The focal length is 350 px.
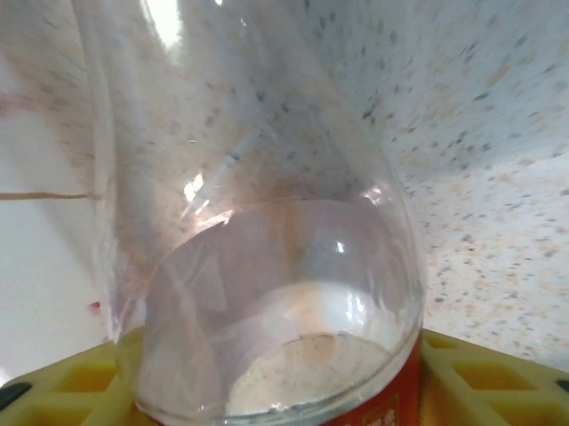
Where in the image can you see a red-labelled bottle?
[276,293]

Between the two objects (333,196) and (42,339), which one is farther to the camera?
(42,339)

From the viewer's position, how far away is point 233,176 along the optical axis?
0.13m

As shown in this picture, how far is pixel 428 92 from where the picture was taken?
0.11m

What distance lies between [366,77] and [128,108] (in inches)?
3.20

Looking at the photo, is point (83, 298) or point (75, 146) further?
point (83, 298)

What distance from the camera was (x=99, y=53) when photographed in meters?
0.11

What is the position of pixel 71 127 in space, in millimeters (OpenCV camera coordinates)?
(-77, -32, 123)

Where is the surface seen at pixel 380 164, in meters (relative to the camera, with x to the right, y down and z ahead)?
(0.034, -0.019, 0.126)

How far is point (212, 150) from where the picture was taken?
4.94 inches

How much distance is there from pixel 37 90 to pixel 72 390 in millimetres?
102

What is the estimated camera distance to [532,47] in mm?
106

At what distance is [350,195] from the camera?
0.13m

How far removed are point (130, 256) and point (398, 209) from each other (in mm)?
113

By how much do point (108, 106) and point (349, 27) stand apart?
0.09m

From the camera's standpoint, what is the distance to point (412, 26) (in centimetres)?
10.5

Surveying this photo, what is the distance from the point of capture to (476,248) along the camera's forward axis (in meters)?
0.14

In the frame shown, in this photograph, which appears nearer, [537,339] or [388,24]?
[388,24]
